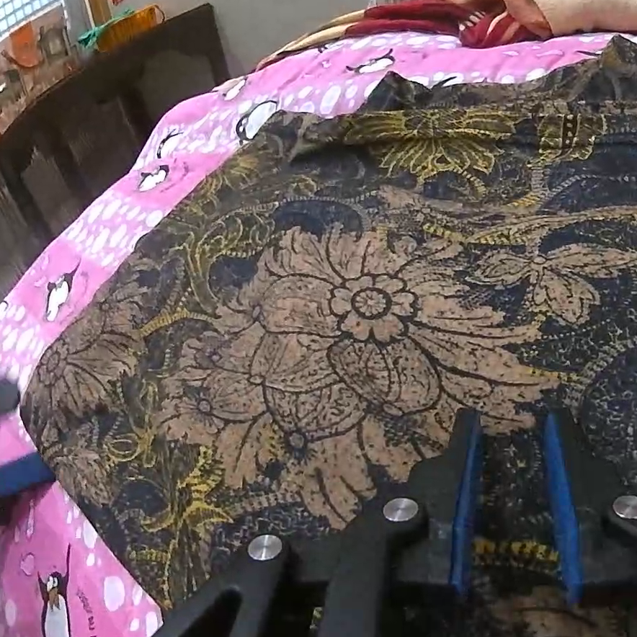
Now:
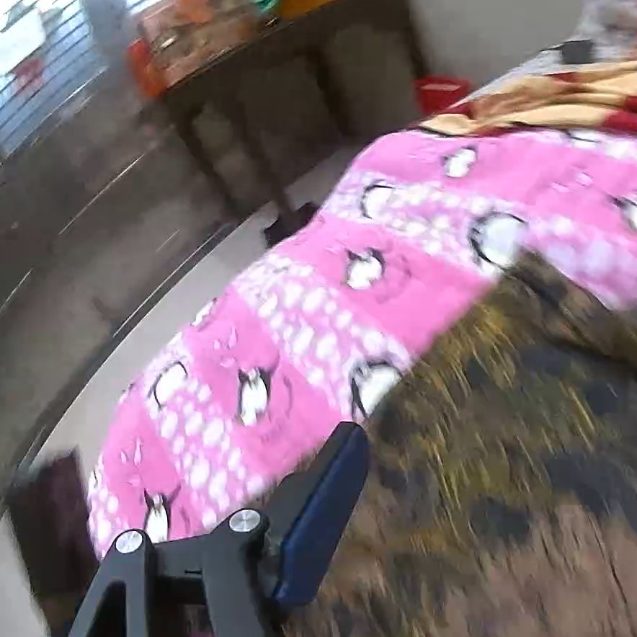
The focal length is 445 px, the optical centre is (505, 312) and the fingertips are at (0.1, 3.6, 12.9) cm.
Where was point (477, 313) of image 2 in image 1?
[232, 161]
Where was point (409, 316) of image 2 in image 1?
[182, 189]
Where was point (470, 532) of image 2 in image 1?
[207, 289]
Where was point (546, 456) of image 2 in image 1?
[274, 213]
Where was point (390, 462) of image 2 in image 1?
[146, 268]
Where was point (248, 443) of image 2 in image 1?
[50, 332]
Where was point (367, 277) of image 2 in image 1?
[154, 182]
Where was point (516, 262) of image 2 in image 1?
[268, 127]
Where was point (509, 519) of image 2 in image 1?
[241, 265]
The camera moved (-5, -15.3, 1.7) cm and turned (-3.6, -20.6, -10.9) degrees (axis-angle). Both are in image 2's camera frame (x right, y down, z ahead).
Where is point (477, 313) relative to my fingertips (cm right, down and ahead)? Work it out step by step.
Same point in image 1: (232, 161)
Lens distortion: too large to triangulate
Estimated depth ≈ 28.5 cm
Right of the camera = (x − centre x) × depth / focal length = (477 − 505) × 28.5 / 445 = -1.8 cm
Down from the camera = (y − centre y) × depth / focal length = (313 − 312) × 28.5 / 445 = 0.1 cm
From the fingertips = (right, down, depth) − fingertips = (-1.8, 0.1, 28.5) − (0.1, 3.6, 12.9) = (-1.9, -3.5, 15.6) cm
Is that point where the fingertips would close? no
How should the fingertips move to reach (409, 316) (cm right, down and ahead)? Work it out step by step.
Same point in image 1: (182, 189)
Lens distortion: too large to triangulate
Estimated depth ≈ 31.8 cm
Right of the camera = (x − centre x) × depth / focal length = (409 − 505) × 31.8 / 445 = -6.9 cm
Down from the camera = (y − centre y) × depth / focal length = (316 − 312) × 31.8 / 445 = 0.3 cm
From the fingertips = (right, down, depth) − fingertips = (-6.9, 0.3, 31.8) − (0.1, 3.6, 12.9) = (-7.0, -3.3, 18.9) cm
Is that point where the fingertips would close? no
